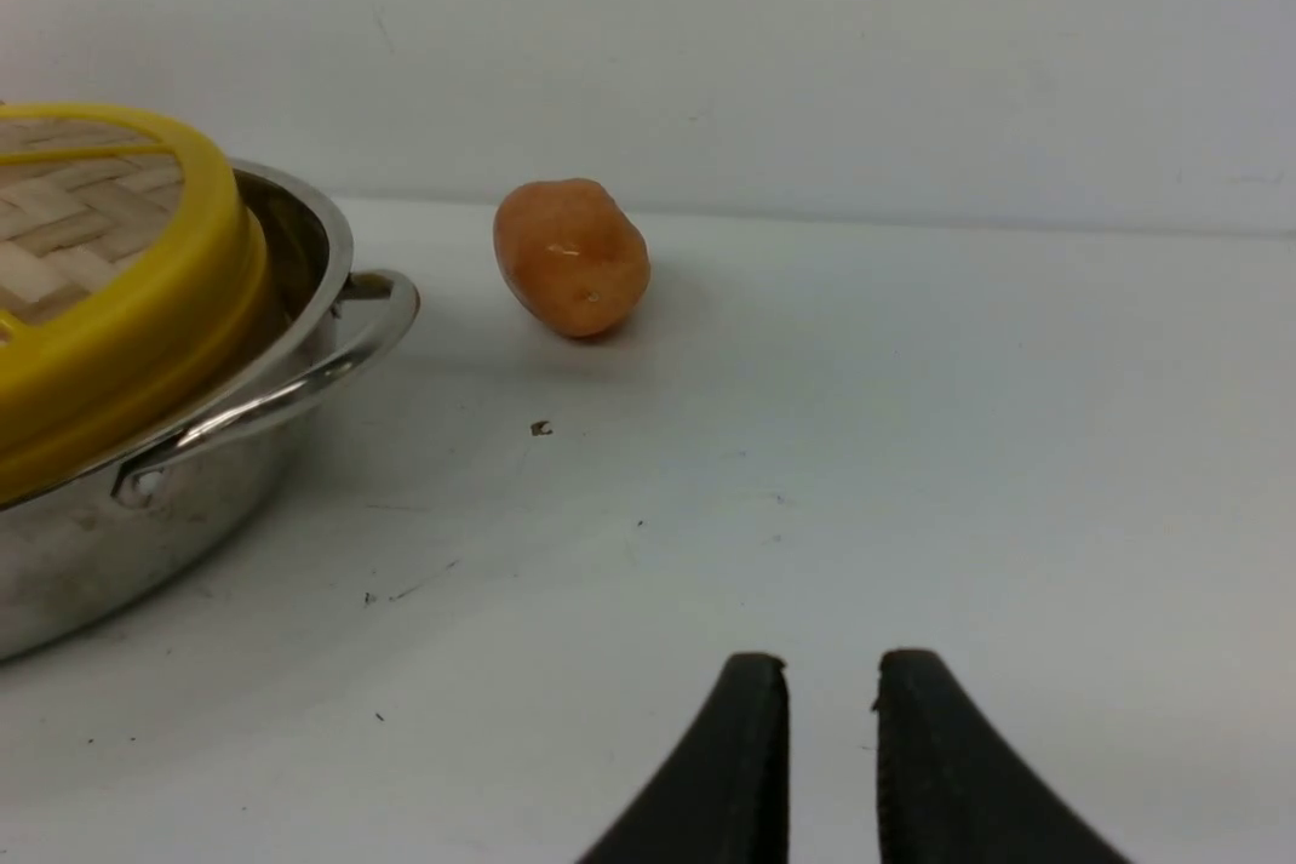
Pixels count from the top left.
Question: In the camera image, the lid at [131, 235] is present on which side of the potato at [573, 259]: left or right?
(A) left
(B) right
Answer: A

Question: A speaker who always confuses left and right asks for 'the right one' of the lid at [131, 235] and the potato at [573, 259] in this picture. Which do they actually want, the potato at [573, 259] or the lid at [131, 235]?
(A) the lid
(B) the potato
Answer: A

